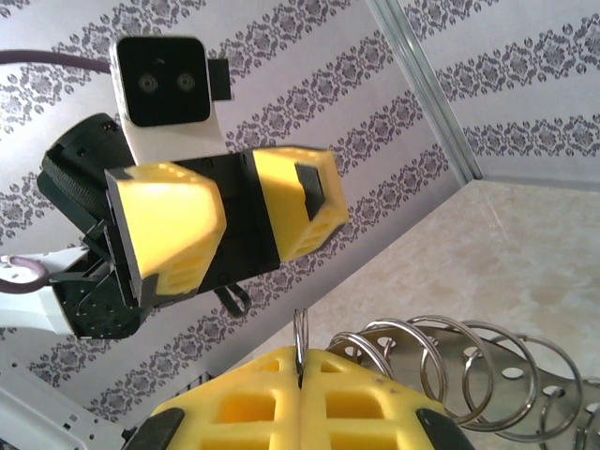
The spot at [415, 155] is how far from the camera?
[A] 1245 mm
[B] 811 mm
B
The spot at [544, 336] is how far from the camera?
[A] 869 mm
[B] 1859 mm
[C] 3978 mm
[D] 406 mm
D
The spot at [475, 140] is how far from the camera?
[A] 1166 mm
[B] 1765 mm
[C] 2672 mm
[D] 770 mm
D
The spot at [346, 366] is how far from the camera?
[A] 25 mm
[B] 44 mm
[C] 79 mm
C
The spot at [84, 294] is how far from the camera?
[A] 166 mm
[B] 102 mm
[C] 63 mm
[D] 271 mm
D
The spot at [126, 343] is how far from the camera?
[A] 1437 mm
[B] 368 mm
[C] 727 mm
C
